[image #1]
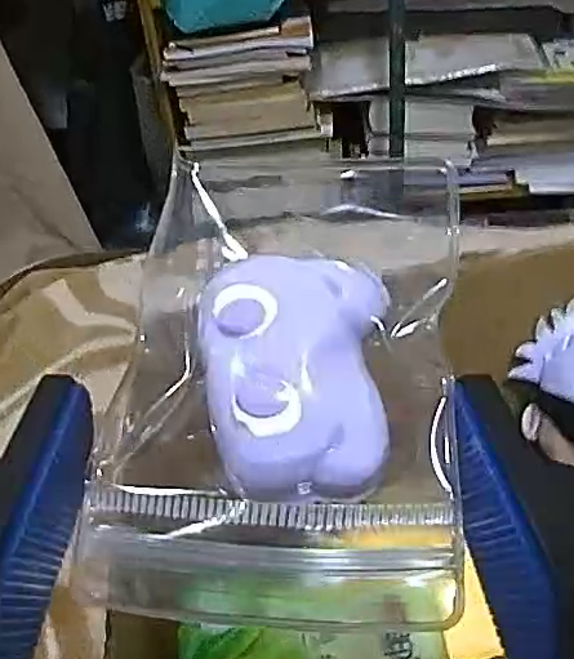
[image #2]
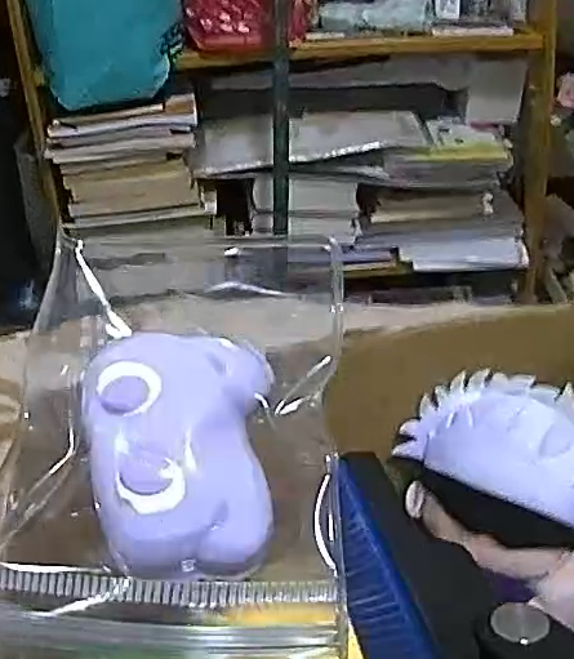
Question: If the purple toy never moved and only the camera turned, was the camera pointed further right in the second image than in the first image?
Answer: Yes

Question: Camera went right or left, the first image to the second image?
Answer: Right

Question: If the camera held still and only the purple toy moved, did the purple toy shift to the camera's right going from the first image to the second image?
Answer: No

